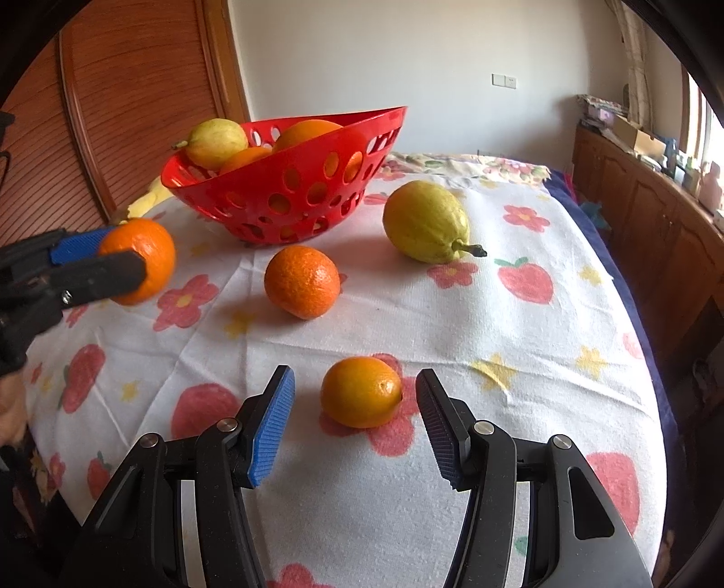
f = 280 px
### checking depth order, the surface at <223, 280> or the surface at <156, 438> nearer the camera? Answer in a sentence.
Looking at the surface at <223, 280> and the surface at <156, 438>, the camera sits closer to the surface at <156, 438>.

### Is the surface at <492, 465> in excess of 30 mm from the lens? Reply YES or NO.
YES

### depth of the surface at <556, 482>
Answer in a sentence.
The surface at <556, 482> is at a depth of 46 mm.

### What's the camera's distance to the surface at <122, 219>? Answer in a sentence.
The surface at <122, 219> has a depth from the camera of 510 mm.

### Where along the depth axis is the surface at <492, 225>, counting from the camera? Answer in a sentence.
From the lens, the surface at <492, 225> is about 232 mm away.

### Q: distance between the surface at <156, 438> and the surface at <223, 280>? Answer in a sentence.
A straight line from the surface at <156, 438> to the surface at <223, 280> would be 175 mm long.

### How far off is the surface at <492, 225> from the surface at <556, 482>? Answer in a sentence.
The vector from the surface at <556, 482> to the surface at <492, 225> has a length of 233 mm.

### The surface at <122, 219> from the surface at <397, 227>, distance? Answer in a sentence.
In the real scene, the surface at <122, 219> and the surface at <397, 227> are separated by 720 mm, point to point.

